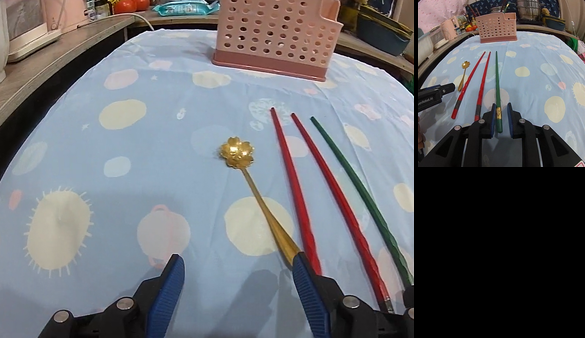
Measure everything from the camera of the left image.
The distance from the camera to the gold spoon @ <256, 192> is 165 millimeters.
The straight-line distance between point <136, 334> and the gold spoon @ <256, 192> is 126 millimeters.
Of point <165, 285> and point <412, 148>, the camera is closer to point <165, 285>.
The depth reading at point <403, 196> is 163 millimeters.
